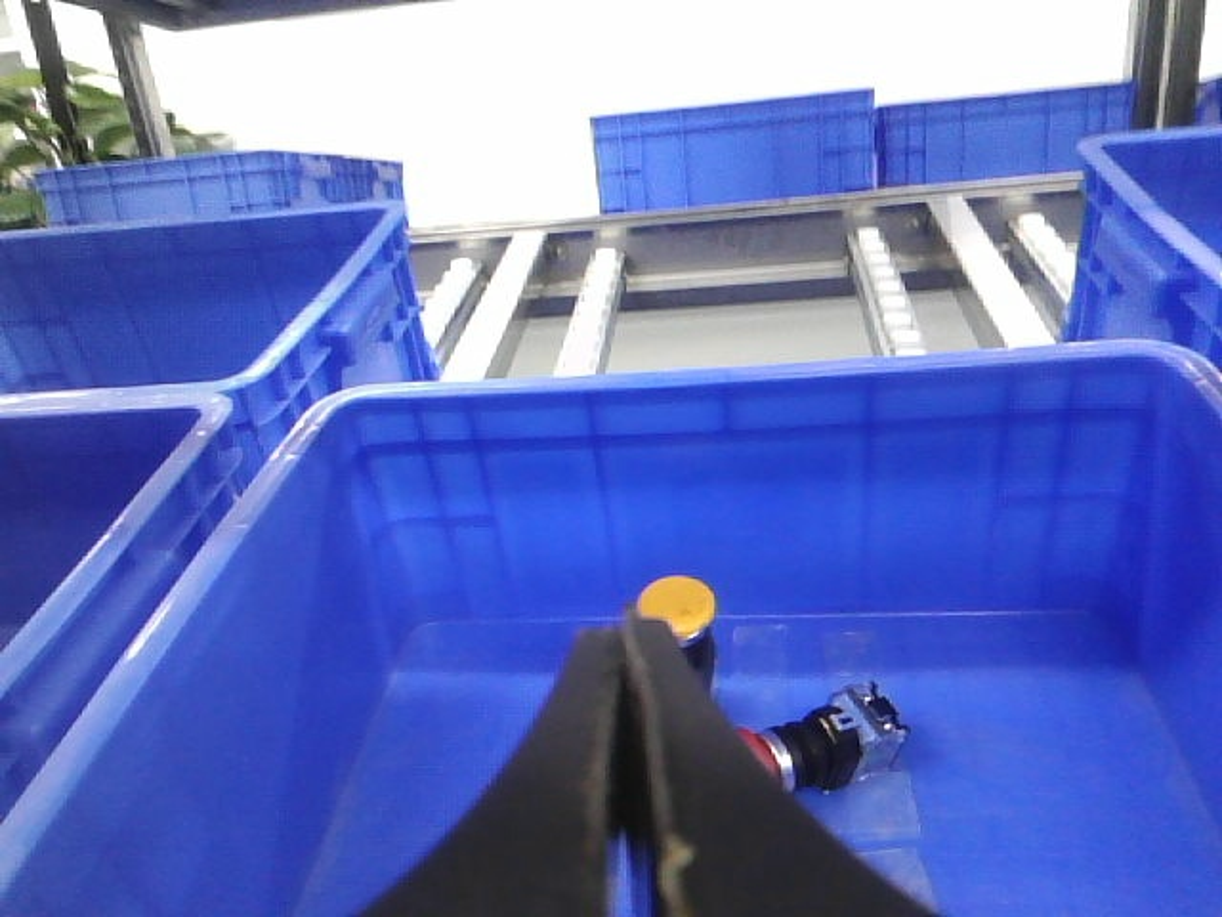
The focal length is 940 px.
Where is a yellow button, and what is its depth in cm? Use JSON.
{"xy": [676, 600], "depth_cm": 45.5}
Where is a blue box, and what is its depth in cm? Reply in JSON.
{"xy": [778, 148], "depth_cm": 144.5}
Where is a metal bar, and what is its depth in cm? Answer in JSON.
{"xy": [472, 358], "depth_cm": 85.0}
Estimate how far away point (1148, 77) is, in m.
1.629
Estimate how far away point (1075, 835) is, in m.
0.417
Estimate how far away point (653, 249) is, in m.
1.142
